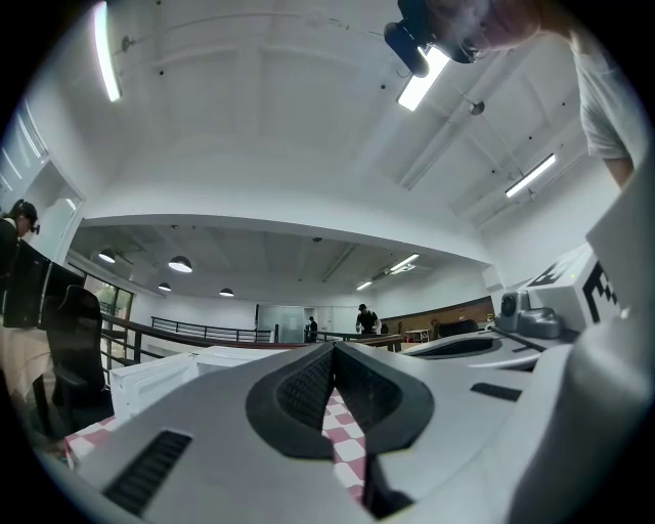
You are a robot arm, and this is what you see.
What depth would a depth sensor at the camera report for the spot at pixel (333, 181)? [centimeters] Reply in plain English. 200 cm, roughly.
Depth to the spot at pixel (214, 238), please. [centimeters] Reply in plain English. The camera is 374 cm from the spot at pixel (214, 238).
Of the spot at pixel (219, 206) and the spot at pixel (419, 160), is the latter farther from the camera? Yes
Work out whether the spot at pixel (221, 238) or the spot at pixel (320, 300) is the more distant one. Reply in plain English. The farther one is the spot at pixel (320, 300).
Where along the depth axis is the spot at pixel (335, 168), counting from the camera? [centimeters] Reply in plain English. Looks like 213 cm.
In the actual world, the spot at pixel (219, 206) is how far from the spot at pixel (419, 160)? [centimeters] Reply in plain English. roughly 286 cm
